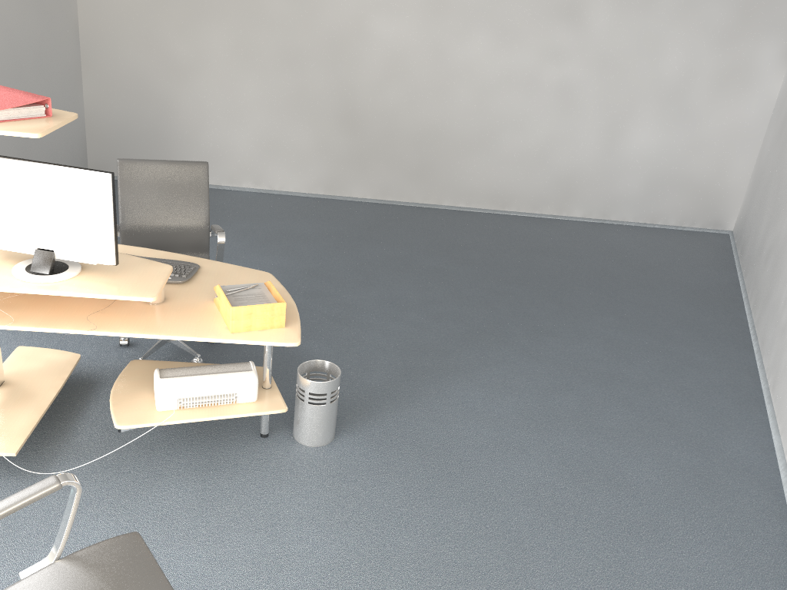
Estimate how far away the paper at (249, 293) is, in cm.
287.5
